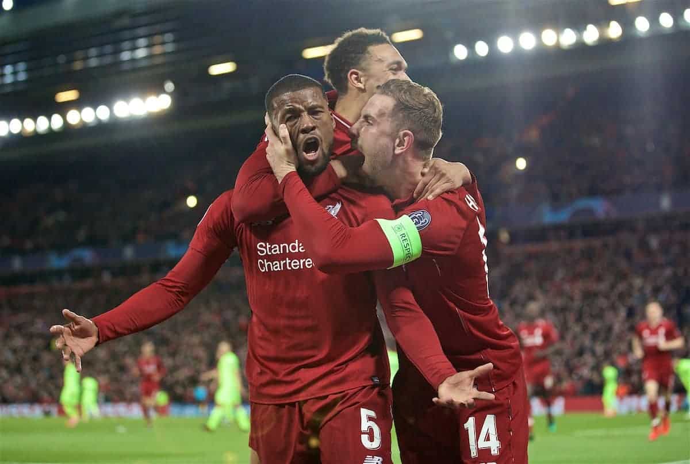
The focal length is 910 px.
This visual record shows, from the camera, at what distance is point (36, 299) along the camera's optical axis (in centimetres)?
3603

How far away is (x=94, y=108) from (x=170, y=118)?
2.96 m

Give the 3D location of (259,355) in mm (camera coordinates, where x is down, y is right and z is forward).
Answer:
(516, -356, 3785)

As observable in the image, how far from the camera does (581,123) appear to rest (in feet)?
90.7

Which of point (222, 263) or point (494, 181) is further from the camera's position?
point (494, 181)

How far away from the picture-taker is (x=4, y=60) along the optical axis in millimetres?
27750

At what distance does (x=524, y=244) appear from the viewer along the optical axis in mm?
26797

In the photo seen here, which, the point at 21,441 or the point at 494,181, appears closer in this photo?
the point at 21,441

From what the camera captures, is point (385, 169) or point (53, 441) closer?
point (385, 169)

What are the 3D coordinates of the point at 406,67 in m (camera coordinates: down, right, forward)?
(-0.81, 0.30, 4.45)

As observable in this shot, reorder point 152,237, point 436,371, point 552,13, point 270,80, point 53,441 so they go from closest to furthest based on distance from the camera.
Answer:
point 436,371, point 53,441, point 552,13, point 270,80, point 152,237

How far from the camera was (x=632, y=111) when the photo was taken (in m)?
27.0

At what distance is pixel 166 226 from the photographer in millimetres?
32344

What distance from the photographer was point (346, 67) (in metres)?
4.33

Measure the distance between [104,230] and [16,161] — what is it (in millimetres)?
4878

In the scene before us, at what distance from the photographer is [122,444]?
15.4 meters

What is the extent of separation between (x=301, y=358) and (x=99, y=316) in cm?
96

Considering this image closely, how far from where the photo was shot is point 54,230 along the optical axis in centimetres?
3556

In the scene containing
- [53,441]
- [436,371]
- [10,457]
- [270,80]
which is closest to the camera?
[436,371]

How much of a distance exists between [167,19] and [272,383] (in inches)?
886

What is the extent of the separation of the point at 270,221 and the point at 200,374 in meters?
23.7

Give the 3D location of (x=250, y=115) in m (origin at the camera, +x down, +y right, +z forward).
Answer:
(-3.69, -2.97, 28.66)

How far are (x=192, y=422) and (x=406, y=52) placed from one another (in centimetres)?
1129
